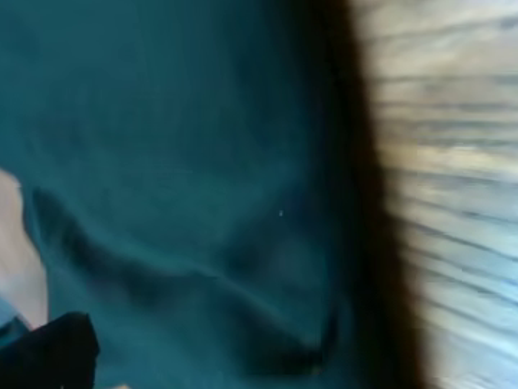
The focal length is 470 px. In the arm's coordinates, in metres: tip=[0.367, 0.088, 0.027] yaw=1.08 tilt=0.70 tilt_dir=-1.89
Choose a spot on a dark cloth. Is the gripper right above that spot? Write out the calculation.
Dark cloth: pixel (110, 54)
Spot straight below the gripper: (410, 243)
Offset right in the picture ~ -0.095 m
Offset up in the picture ~ 0.036 m
Picture right, in the arm's axes = (cos(yaw), sin(yaw)) = (cos(1.08), sin(1.08)) = (0.471, 0.882)
Picture up, in the arm's axes = (-sin(yaw), cos(yaw)) = (-0.882, 0.471)
Move = offset right * picture right + offset up * picture up = -0.095 * (0.471, 0.882) + 0.036 * (-0.882, 0.471) = (-0.076, -0.067) m
Target = tip + move = (0.367, 0.088) + (-0.076, -0.067) = (0.291, 0.021) m
Distance to move = sqrt((-0.076)**2 + (-0.067)**2) = 0.101 m
Lined up (within 0.02 m)? 0.101 >= 0.02, so no
